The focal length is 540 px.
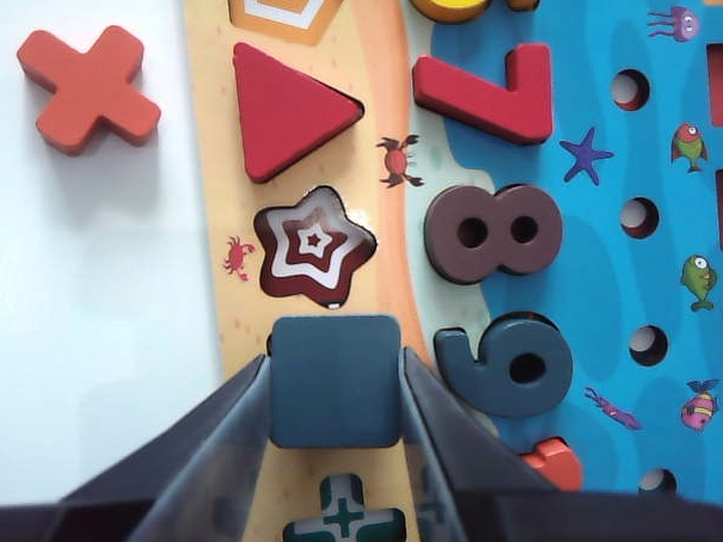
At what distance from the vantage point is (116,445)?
0.475 ft

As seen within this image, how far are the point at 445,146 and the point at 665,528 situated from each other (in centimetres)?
12.6

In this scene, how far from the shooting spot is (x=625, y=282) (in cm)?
16.4

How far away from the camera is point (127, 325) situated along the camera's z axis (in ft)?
0.477

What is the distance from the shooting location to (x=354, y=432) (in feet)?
0.374

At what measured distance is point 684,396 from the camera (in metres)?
0.167

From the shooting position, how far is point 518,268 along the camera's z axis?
14.9cm

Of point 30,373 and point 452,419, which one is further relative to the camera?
point 30,373

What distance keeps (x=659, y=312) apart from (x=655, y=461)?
46mm

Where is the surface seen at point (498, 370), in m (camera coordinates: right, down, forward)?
(0.038, 0.027, 0.149)

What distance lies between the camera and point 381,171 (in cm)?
15.1

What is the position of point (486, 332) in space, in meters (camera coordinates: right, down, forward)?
(0.036, 0.018, 0.154)

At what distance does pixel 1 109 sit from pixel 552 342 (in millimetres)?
157

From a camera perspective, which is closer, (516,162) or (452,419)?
(452,419)

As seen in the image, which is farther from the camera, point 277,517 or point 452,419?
point 277,517

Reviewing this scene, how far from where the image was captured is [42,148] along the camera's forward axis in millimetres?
141

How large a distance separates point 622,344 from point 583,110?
71 millimetres

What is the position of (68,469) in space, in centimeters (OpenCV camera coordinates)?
(-7.6, 5.2, 14.3)

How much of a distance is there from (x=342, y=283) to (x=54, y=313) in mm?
75

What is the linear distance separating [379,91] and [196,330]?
8.2 centimetres

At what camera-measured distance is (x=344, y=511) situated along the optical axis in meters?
0.149
